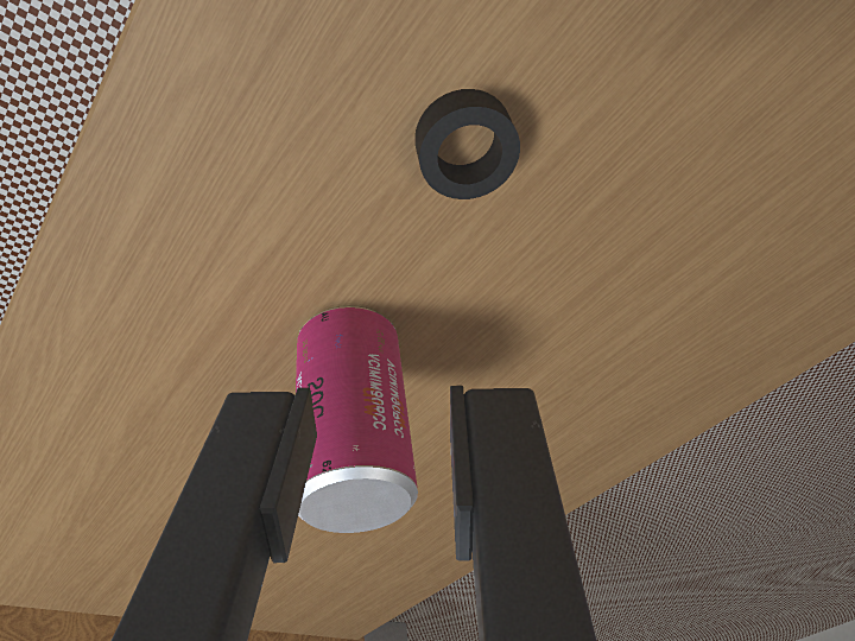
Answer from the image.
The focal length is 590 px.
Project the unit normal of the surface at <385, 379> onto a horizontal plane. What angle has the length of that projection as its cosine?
about 0 deg
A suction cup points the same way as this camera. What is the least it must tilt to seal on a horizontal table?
about 46 deg
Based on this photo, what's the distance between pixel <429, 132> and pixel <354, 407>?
about 145 mm
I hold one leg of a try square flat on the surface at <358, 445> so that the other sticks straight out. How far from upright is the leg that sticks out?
about 90 deg
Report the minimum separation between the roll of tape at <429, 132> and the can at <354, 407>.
about 100 mm
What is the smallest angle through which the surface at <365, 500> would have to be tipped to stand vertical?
about 90 deg
